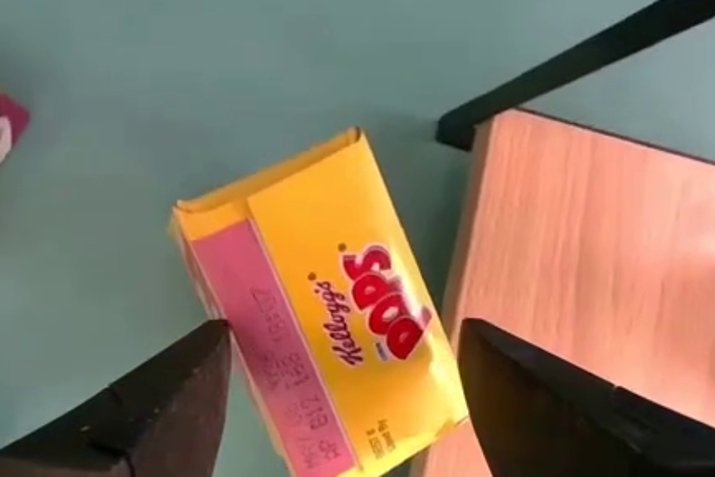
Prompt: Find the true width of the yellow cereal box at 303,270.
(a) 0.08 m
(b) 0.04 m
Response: b

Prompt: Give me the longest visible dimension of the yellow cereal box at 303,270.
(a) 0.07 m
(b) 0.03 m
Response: a

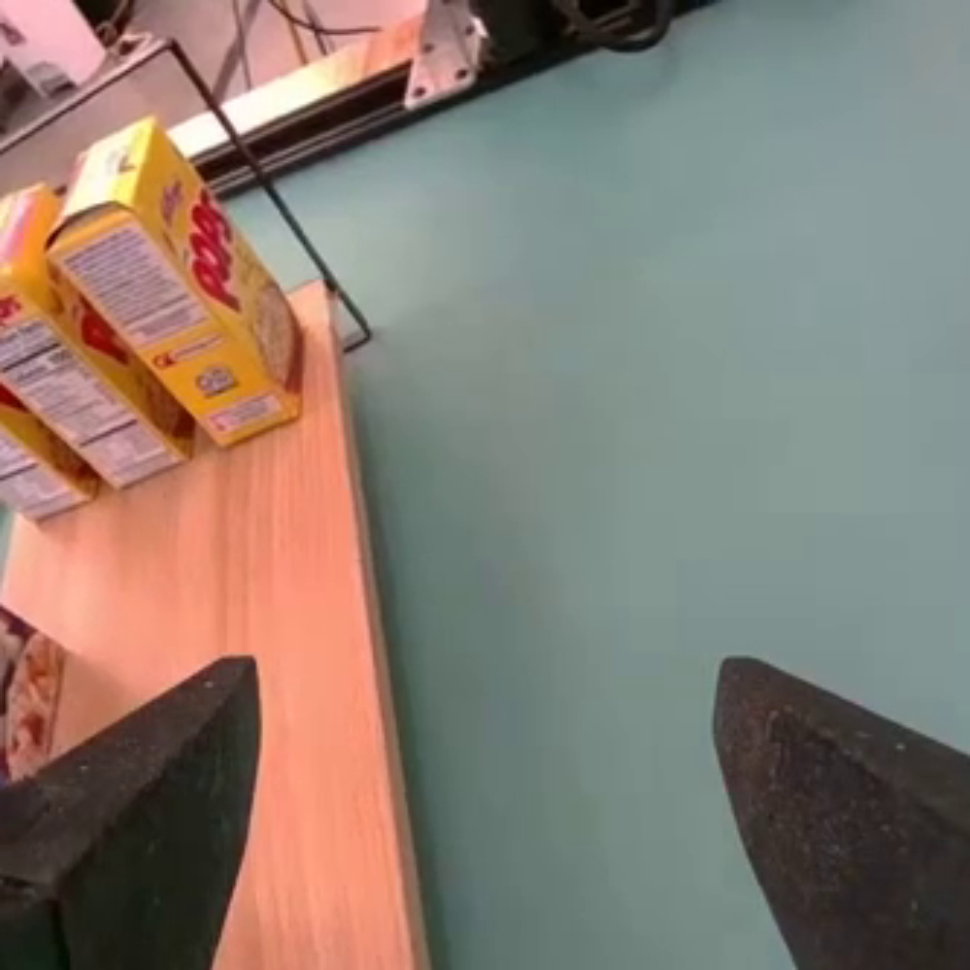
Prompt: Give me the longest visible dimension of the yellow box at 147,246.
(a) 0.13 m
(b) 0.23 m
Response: a

